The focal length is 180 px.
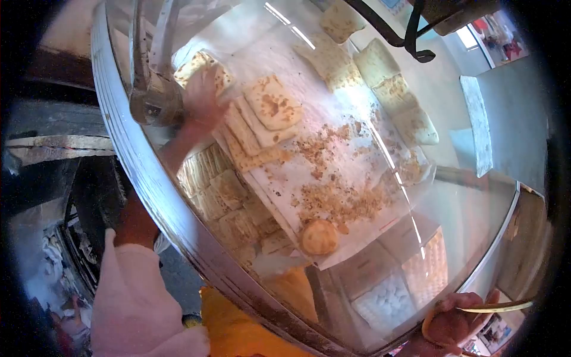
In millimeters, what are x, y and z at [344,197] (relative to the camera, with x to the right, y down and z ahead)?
(183, 45, 501)

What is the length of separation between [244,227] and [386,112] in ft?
2.35

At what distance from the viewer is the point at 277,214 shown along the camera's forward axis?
48.8 centimetres

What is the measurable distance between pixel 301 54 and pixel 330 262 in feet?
1.99

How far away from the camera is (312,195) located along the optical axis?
0.50 metres

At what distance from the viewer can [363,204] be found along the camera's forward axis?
0.49 metres

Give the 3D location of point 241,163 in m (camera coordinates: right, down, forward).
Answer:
(-0.102, -0.045, 0.460)

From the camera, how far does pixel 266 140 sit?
1.459 feet

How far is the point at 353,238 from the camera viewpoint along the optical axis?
47.3cm

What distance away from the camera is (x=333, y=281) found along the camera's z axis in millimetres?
752

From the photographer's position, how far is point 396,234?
845 millimetres

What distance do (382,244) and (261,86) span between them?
36.51 inches

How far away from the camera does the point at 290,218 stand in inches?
19.83

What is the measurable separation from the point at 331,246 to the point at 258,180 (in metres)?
0.26

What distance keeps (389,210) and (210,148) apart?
70.7 centimetres

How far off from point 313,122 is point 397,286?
890 mm

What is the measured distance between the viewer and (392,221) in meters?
0.44

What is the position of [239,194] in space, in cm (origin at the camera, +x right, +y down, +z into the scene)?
(-17.7, 5.6, 76.5)
